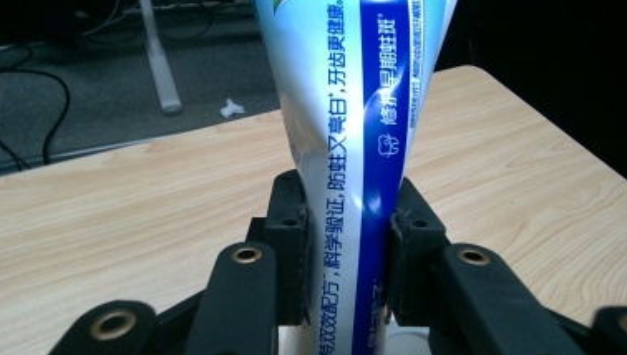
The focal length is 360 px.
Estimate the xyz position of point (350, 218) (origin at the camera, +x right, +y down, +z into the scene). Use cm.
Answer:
(0.8, 0.9, 8.2)

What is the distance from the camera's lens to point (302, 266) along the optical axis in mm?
80

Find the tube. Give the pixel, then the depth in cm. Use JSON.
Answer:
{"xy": [350, 146], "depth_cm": 7.8}

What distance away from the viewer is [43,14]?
3.989 ft

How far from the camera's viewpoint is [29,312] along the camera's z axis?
0.245 m

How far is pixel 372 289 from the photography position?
0.283 ft

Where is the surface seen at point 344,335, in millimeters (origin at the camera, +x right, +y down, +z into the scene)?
(7, 39, 88)

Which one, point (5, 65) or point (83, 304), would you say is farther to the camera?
point (5, 65)

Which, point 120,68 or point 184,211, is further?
point 120,68

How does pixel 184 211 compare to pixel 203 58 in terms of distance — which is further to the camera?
pixel 203 58

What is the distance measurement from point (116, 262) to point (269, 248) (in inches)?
9.99

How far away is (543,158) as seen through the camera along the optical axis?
0.416 m

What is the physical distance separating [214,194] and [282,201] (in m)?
0.255

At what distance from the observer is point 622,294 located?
31.7cm

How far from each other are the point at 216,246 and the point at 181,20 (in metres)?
1.716

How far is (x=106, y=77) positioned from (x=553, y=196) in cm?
150.9

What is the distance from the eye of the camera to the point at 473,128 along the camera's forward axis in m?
0.434

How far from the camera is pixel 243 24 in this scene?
5.765 ft
